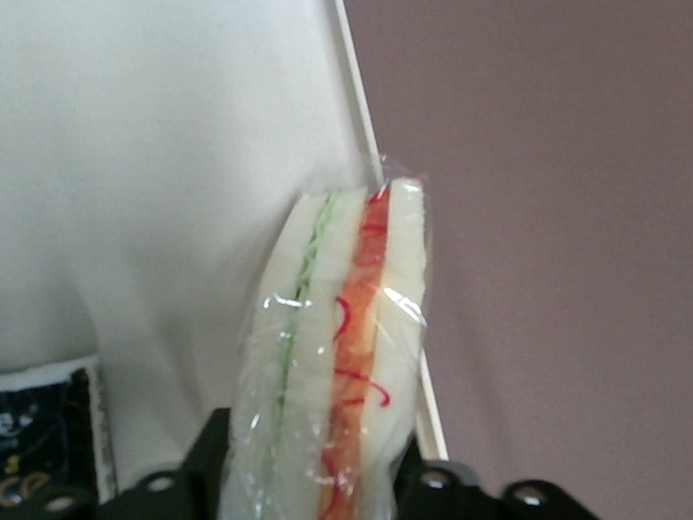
What depth would a depth sensor at the camera report for the spot at pixel column 440, row 141?
It's 22.5 centimetres away.
What is the direct line distance between the spot at pixel column 477, row 316 and the spot at pixel column 99, row 144?
About 16.4 centimetres, straight-line.
Is the spot at pixel column 565, row 130 nearer to the camera than the spot at pixel column 47, row 120, or the other way round?
the spot at pixel column 47, row 120
What distance separates the spot at pixel column 546, row 182 from the camera?
It's 23.3 centimetres away.
How far away from the viewer does the spot at pixel column 99, row 144 sit?
19.9 centimetres.
